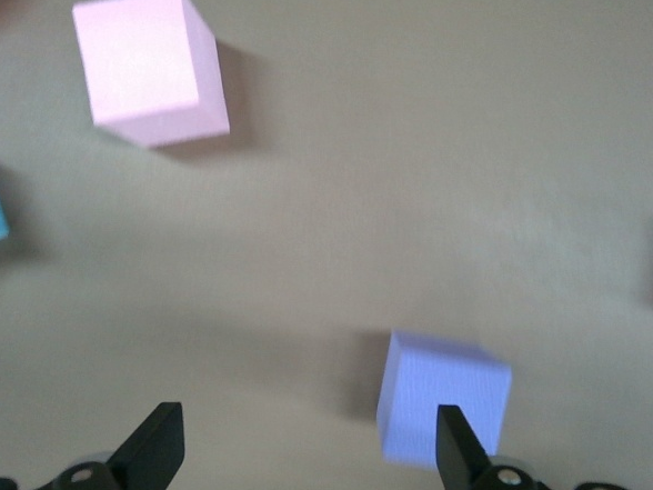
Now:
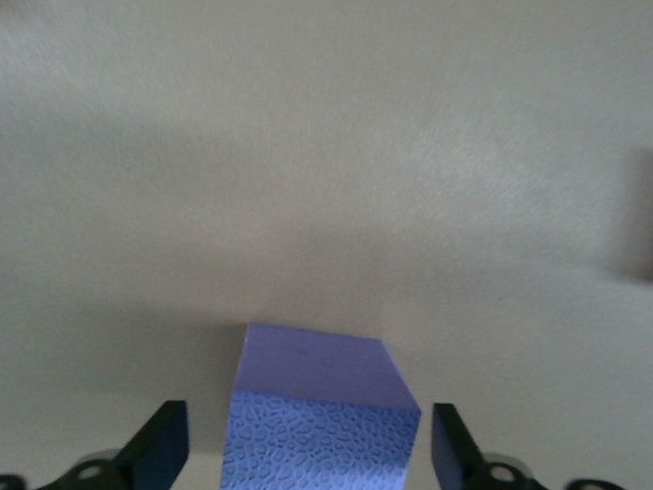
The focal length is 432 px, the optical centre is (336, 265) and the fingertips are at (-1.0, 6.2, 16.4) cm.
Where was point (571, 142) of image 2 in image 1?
[604, 215]
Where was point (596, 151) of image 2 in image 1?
[623, 220]
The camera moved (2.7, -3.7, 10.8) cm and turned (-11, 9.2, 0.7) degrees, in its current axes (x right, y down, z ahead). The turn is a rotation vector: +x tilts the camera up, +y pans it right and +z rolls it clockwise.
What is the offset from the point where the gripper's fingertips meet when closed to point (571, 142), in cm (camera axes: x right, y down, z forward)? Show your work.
Match in image 1: (604, 215)
Lens distortion: small
Without the rotation = (604, 215) rotated by (11, -9.2, -0.7) degrees = (523, 133)
Disparity in x = 523 - 571 = -48 px
Pixels from centre = 523 - 336 = 187 px
Depth = (focal length * move right - pixels from centre * move ahead) / disparity = (432 * 2.7 - 187 * 10.8) / (-48) = (1166.4 - 2019.6) / (-48) = -853.2 / (-48) = 17.8 cm
Right of the camera = (x - centre x) * depth / focal length = (571 - 336) * 17.8 / 432 = 9.7 cm
Down from the camera = (y - centre y) * depth / focal length = (142 - 265) * 17.8 / 432 = -5.1 cm
From the fingertips = (right, down, depth) - fingertips = (9.7, -5.1, 17.8) - (-1.0, 6.2, 16.4) = (10.7, -11.3, 1.4) cm
Between the fingers? no
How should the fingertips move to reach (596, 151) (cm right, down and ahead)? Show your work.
Match in image 1: (623, 220)
Lens distortion: small
Without the rotation = (623, 220) rotated by (11, -9.2, -0.7) degrees = (539, 138)
Disparity in x = 539 - 596 = -57 px
Pixels from centre = 539 - 336 = 203 px
Depth = (focal length * move right - pixels from centre * move ahead) / disparity = (432 * 2.7 - 203 * 10.8) / (-57) = (1166.4 - 2192.4) / (-57) = -1026 / (-57) = 18.0 cm
Right of the camera = (x - centre x) * depth / focal length = (596 - 336) * 18.0 / 432 = 10.8 cm
Down from the camera = (y - centre y) * depth / focal length = (151 - 265) * 18.0 / 432 = -4.8 cm
From the fingertips = (right, down, depth) - fingertips = (10.8, -4.8, 18.0) - (-1.0, 6.2, 16.4) = (11.8, -11.0, 1.6) cm
Between the fingers? no
